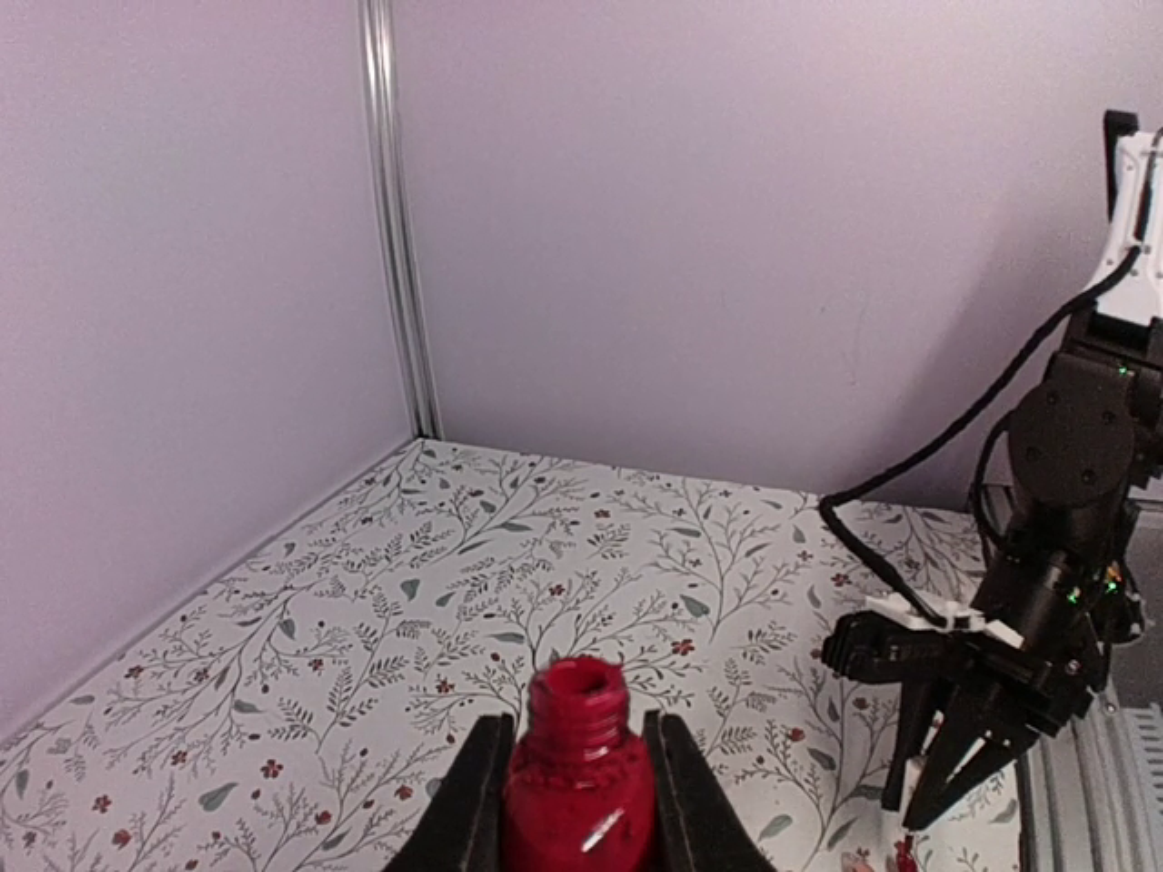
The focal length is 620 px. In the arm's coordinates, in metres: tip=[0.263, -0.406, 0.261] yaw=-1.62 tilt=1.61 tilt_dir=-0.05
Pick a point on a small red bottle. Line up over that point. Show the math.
Small red bottle: at (578, 800)
Going straight down, the gripper lands: below the picture
Gap right in the picture ≈ 0.001 m
Gap up in the picture ≈ -0.023 m, after correcting for the viewing angle (in raw pixels, the point is above the landing spot)
Picture right, in the arm's axes = (cos(yaw), sin(yaw)) = (cos(-1.62), sin(-1.62)) = (-0.049, -0.999)
Picture up, in the arm's axes = (-sin(yaw), cos(yaw)) = (0.999, -0.049)
Move = gap right * picture right + gap up * picture up = 0.001 * (-0.049, -0.999) + (-0.023) * (0.999, -0.049) = (-0.023, 0.000) m
New position = tip + move = (0.263, -0.406) + (-0.023, 0.000) = (0.240, -0.406) m
Distance to move = sqrt((-0.023)^2 + 0.000^2) = 0.023 m
Lined up already (within 0.02 m)? 0.023 >= 0.02, so no
